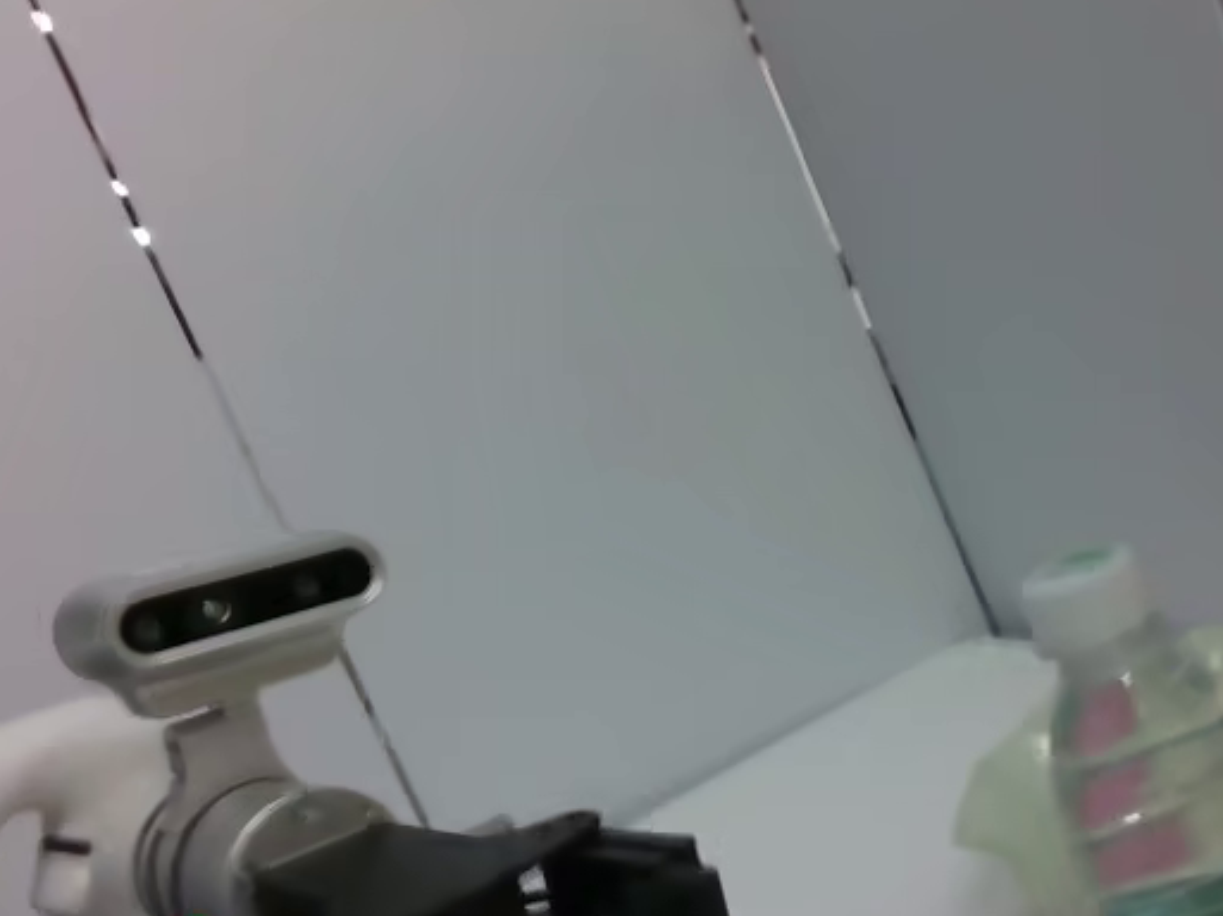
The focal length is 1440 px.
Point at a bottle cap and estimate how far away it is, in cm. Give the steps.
Location: (1085, 597)
Edge pixels: (1029, 619), (1139, 582)
Span in pixels = √((1139 − 1029)² + (619 − 582)²) = 116 px
True span ≈ 2.9 cm
Distance = focal length × true span ÷ span in pixels = 1440 × 2.9 ÷ 116 = 36.0 cm
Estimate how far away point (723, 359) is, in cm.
96.0
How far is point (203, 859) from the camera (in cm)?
38.2
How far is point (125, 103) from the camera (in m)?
0.84
